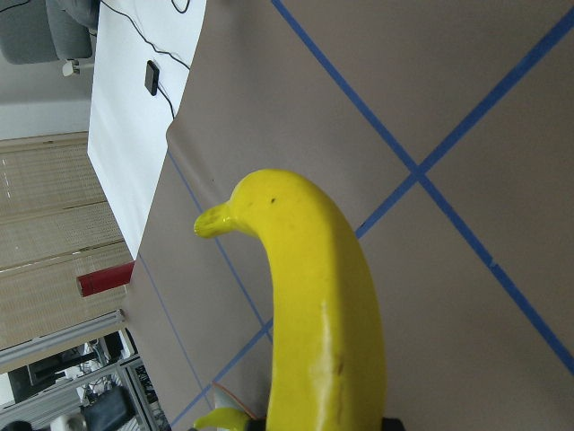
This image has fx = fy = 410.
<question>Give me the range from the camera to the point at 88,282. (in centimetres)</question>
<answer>121.6</answer>
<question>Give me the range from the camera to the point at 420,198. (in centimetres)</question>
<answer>39.5</answer>
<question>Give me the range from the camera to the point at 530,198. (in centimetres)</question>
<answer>31.9</answer>
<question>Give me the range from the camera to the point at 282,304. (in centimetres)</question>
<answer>11.8</answer>
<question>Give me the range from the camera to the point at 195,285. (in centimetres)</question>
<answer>85.8</answer>
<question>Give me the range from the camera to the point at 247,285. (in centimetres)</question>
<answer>69.0</answer>
